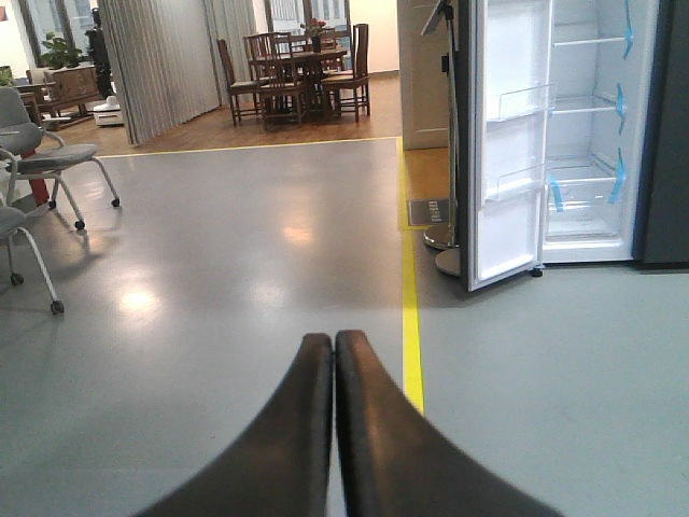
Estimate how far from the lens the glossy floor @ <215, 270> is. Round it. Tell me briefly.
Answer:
Around 2.5 m.
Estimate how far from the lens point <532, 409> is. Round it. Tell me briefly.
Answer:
Around 1.4 m.
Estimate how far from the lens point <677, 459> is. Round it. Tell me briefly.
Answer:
Around 1.2 m.
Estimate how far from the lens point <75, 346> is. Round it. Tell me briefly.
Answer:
Around 2.0 m.
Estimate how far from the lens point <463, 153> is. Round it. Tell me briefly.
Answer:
Around 1.8 m.
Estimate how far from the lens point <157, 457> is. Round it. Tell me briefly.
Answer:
Around 1.4 m.
